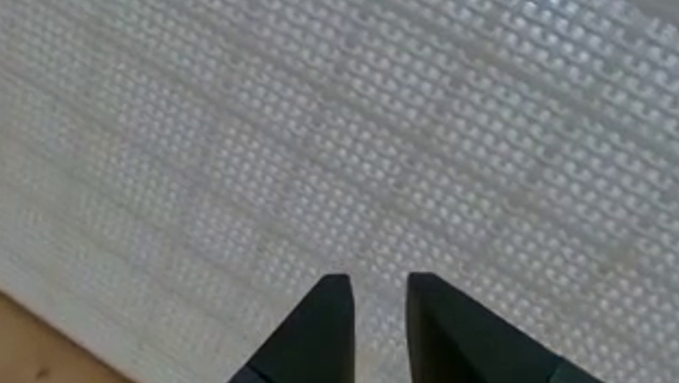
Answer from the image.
Q1. From where this photo was taken, how far away is the narrow slit @ x=381, y=307? Tell me briefly.
A1. Maybe 21.0 cm.

Q2. what is distance of point x=608, y=88 to the camera
Tell me briefly.
A2. Close to 16.0 cm.

Q3. At what distance from the camera does point x=634, y=5 appear? Tell me briefly.
A3. 15.1 cm.

Q4. Point x=107, y=127 is how far from the camera? Tell me briefly.
A4. The depth is 21.8 cm.

